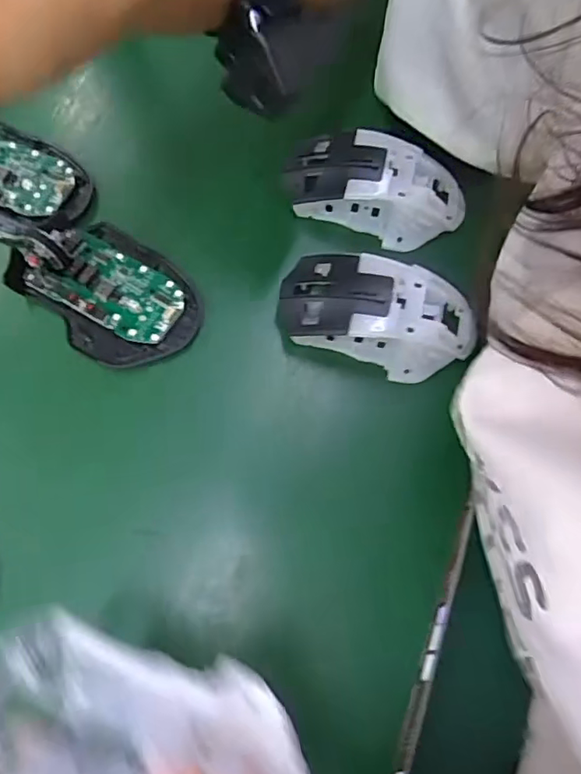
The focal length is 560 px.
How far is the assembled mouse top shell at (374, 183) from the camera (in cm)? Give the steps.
Edge pixels: (293, 157), (463, 221)
Real span ≈ 11.4 cm
Apparent span = √((463 − 293)² + (221 − 157)²) = 182 px
Distance from the camera = focal length × real span ÷ apparent span = 560 × 11.4 ÷ 182 = 35.1 cm
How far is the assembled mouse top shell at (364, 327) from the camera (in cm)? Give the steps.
Edge pixels: (284, 278), (472, 351)
Real span ≈ 11.5 cm
Apparent span = √((472 − 284)² + (351 − 278)²) = 202 px
Distance from the camera = focal length × real span ÷ apparent span = 560 × 11.5 ÷ 202 = 31.9 cm
